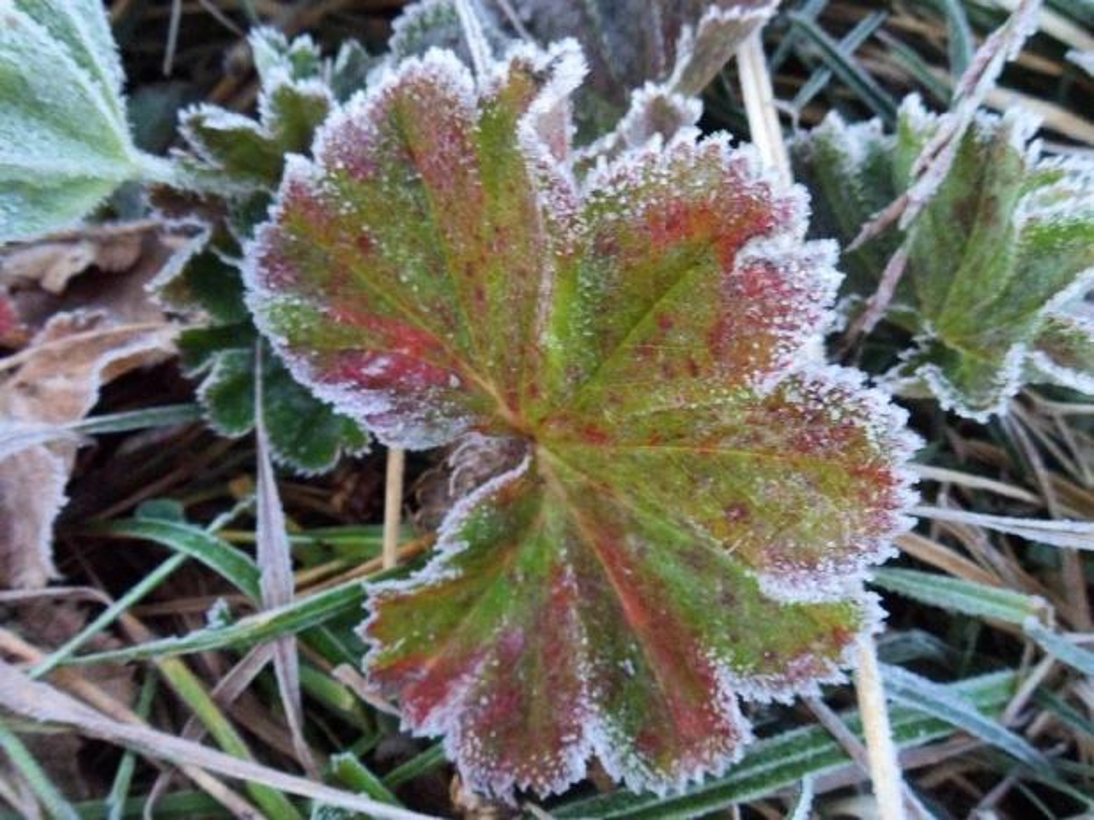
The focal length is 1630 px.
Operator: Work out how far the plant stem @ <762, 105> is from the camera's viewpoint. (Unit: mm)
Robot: Around 140 mm
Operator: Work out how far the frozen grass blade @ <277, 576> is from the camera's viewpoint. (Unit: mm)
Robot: Around 140 mm
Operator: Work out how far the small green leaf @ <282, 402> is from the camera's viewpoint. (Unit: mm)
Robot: Around 141 mm
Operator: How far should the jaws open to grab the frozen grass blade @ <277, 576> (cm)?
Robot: Around 0.3 cm
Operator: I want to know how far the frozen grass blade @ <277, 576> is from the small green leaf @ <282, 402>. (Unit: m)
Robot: Around 0.015 m
